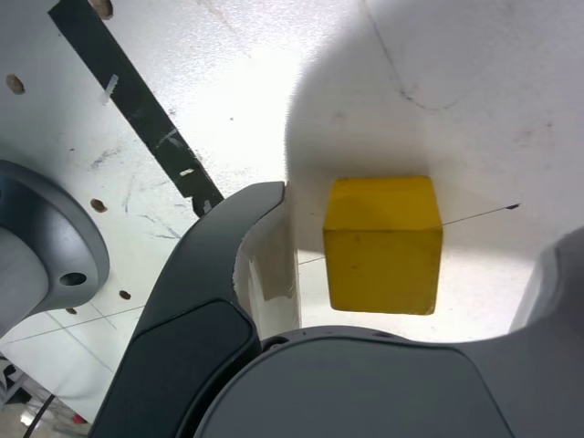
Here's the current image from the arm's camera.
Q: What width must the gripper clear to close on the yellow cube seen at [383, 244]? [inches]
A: Around 1.6 inches.
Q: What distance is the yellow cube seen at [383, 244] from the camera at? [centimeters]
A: Around 12.3 centimeters.
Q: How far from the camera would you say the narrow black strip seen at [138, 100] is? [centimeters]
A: Around 15.5 centimeters.
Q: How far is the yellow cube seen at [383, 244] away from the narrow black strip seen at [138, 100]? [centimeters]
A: Around 12.0 centimeters.
